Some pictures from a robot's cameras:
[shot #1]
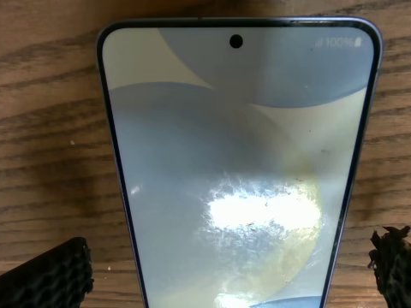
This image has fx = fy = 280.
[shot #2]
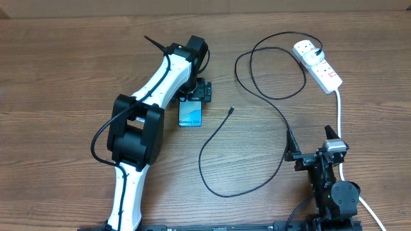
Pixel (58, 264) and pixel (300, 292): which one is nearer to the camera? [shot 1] Pixel (58, 264).
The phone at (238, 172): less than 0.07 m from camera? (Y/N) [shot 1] N.
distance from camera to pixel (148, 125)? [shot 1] 0.083 m.
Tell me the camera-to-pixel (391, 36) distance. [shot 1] 0.074 m.
